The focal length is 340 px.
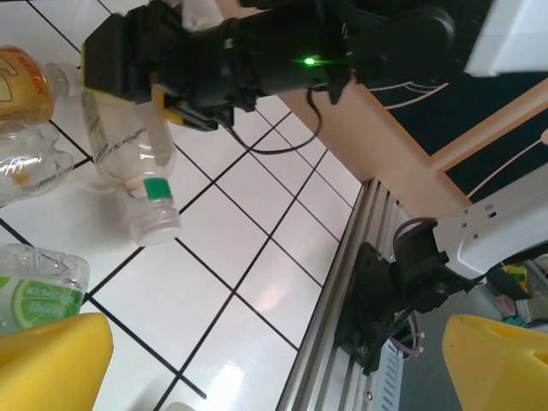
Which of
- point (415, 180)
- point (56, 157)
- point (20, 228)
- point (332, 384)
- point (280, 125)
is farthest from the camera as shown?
point (415, 180)

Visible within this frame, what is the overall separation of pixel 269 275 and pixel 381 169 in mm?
421

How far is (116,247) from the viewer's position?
1.011 feet

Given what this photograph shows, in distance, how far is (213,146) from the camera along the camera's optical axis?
1.503ft

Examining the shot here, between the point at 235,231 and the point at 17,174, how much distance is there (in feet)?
0.72

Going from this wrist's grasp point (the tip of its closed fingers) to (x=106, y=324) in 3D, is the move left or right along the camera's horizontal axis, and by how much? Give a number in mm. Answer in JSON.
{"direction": "left", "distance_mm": 47}

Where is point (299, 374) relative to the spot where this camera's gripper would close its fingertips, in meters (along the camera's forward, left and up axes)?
(0.262, -0.027, -0.142)

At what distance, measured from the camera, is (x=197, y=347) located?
1.009 ft

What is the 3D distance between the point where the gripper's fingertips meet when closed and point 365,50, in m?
0.17

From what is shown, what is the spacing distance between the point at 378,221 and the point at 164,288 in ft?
1.44

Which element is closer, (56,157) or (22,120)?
(22,120)

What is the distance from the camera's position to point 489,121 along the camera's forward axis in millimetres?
592

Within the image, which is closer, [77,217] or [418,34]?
[418,34]

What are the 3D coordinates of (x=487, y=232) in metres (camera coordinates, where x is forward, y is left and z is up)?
(0.343, -0.220, -0.026)

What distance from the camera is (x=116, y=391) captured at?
0.25 meters

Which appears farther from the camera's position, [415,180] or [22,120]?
[415,180]

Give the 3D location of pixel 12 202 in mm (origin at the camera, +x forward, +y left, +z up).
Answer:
(273, 212, 4)

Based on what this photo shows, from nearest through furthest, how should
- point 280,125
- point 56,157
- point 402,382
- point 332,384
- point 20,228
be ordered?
point 20,228 < point 56,157 < point 332,384 < point 402,382 < point 280,125

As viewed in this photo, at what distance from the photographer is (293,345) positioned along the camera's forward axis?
0.37 meters

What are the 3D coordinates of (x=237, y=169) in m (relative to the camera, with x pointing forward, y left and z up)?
(0.466, 0.048, 0.051)

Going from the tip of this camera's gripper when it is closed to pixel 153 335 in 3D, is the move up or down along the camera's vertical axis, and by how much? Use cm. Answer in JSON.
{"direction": "down", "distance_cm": 7.5}

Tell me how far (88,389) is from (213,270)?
27.6 centimetres

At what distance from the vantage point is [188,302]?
324mm

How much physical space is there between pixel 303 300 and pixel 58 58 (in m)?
0.40

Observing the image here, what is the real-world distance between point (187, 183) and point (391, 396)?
367 millimetres

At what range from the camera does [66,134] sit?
334mm

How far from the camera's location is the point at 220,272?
0.36 m
